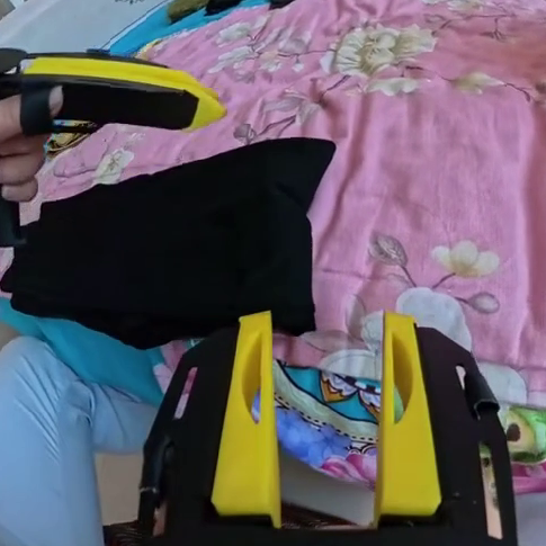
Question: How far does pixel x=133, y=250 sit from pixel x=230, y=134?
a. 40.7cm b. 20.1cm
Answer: b.

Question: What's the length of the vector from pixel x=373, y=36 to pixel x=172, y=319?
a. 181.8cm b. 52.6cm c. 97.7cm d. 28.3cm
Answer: b.

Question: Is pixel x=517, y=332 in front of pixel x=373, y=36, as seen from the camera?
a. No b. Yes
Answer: b.

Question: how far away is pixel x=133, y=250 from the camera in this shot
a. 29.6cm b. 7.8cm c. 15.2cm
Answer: a.

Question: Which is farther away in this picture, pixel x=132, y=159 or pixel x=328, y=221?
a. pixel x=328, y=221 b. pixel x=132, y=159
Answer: b.

